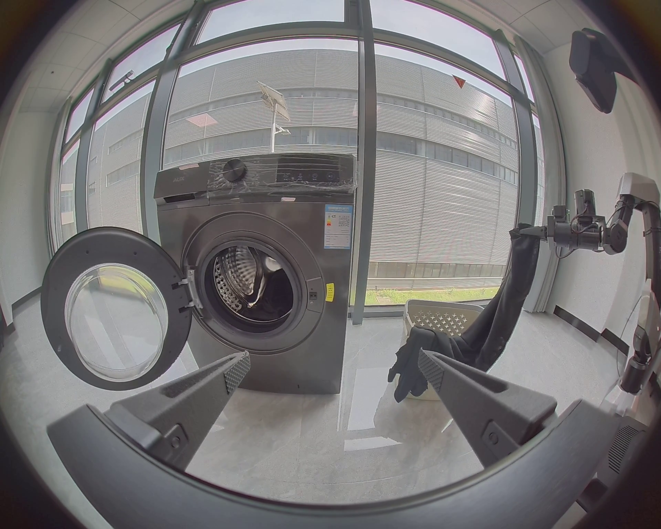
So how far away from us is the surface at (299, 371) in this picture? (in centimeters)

That's 56.8 centimeters.

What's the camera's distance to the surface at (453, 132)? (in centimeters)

Roughly 86.9 centimeters.

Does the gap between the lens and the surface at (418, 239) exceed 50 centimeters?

Yes.

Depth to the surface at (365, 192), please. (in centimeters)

Depth: 89.3 centimeters.

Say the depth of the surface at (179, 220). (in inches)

Roughly 16.0 inches from the viewpoint.

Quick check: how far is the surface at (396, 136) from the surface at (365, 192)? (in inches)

Around 17.0 inches, point to point.

